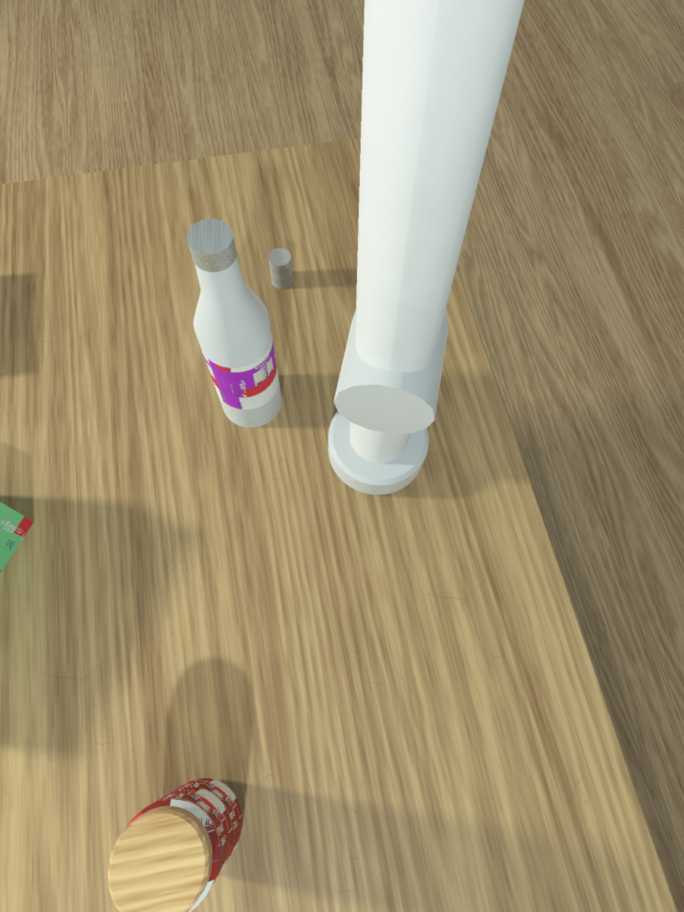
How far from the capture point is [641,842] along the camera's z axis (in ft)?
1.516

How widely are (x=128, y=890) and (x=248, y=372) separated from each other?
0.355m

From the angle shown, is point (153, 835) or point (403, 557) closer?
point (153, 835)

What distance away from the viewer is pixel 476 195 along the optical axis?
1.912 meters

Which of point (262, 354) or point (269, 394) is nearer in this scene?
point (262, 354)

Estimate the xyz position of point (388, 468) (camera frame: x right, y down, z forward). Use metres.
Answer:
(0.042, 0.012, 0.538)

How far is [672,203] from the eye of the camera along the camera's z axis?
6.289ft

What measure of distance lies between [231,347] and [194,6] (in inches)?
96.43

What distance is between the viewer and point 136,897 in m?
0.333

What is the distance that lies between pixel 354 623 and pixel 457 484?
164 mm

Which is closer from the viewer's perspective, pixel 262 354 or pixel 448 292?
pixel 448 292

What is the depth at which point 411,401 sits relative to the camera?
15.62 inches

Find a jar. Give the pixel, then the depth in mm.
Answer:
(175, 849), 342 mm

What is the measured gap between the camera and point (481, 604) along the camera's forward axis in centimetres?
52.9

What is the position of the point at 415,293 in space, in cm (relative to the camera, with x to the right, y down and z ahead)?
(3.9, -8.6, 31.5)

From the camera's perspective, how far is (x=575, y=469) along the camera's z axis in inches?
61.33

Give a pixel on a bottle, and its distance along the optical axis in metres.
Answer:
(233, 329), 0.446 metres

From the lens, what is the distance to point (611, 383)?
1.659m

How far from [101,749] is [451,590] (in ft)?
1.051
